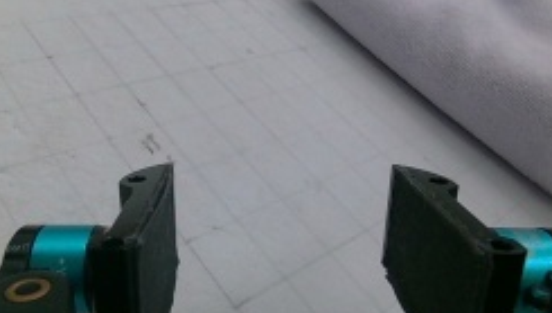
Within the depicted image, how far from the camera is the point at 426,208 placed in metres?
0.087

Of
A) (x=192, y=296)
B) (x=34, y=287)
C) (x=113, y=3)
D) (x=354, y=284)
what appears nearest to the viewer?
(x=34, y=287)

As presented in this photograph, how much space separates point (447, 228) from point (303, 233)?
8.5cm

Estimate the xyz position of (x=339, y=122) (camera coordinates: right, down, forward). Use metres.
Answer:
(0.026, -0.014, 0.214)

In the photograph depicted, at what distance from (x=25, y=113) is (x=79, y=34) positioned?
0.177ft

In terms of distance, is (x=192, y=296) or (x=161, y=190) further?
(x=192, y=296)

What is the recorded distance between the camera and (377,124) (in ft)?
0.732

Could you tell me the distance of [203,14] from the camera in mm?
242

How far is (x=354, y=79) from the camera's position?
245 mm

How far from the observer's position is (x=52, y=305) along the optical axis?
0.062m

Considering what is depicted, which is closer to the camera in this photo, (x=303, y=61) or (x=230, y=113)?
(x=230, y=113)

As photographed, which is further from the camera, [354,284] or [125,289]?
[354,284]

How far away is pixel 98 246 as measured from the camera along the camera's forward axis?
7.2 cm

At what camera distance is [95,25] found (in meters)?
0.206

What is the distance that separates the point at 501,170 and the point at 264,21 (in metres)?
0.135

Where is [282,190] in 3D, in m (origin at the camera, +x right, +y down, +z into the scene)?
(0.002, 0.012, 0.173)

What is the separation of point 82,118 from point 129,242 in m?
0.107

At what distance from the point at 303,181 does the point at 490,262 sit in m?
0.111

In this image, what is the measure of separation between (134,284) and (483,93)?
0.193 m

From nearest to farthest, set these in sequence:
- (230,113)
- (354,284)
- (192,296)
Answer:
(192,296), (354,284), (230,113)

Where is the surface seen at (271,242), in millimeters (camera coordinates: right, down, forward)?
(-2, 27, 154)

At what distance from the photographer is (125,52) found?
0.199m

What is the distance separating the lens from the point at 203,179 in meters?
0.164
